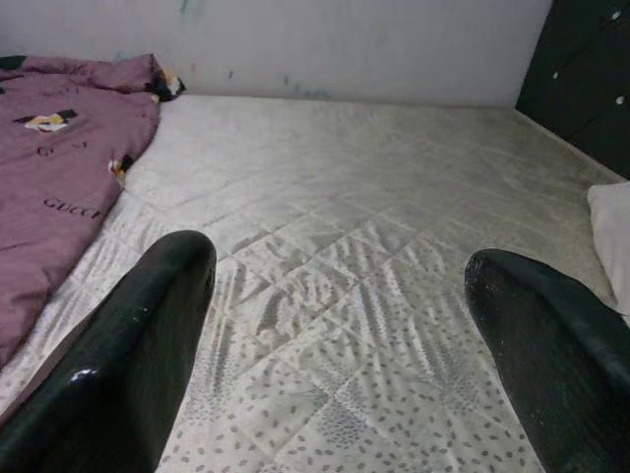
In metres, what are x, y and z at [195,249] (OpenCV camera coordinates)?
(-0.027, 0.003, 0.091)

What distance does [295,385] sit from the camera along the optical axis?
47.0 cm

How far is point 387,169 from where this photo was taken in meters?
0.948

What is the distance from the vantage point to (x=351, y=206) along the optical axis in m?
0.803

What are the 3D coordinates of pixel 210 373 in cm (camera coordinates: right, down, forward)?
(-12.5, 16.1, 47.5)

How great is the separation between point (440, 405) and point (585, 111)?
1.044m

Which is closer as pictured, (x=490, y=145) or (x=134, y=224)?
(x=134, y=224)

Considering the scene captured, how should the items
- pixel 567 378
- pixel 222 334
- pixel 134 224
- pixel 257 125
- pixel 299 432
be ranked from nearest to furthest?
1. pixel 567 378
2. pixel 299 432
3. pixel 222 334
4. pixel 134 224
5. pixel 257 125

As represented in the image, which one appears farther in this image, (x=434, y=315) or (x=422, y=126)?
(x=422, y=126)

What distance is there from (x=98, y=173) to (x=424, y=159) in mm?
743

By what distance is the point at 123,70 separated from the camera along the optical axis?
1122mm

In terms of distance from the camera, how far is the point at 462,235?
2.468ft

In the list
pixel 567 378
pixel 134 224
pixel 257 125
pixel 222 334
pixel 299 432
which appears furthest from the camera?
pixel 257 125

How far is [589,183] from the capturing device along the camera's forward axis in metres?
0.968

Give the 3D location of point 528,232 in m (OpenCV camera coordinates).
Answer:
(0.416, -0.011, 0.780)

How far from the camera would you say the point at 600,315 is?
0.065 metres

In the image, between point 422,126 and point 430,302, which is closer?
point 430,302

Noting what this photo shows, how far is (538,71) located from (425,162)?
2.051 feet

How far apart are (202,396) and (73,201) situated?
0.460m

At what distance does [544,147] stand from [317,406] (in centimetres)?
105.5

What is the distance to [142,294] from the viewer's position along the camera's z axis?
0.070m

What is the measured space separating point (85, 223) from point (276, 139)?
0.523 m

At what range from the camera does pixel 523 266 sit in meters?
0.083
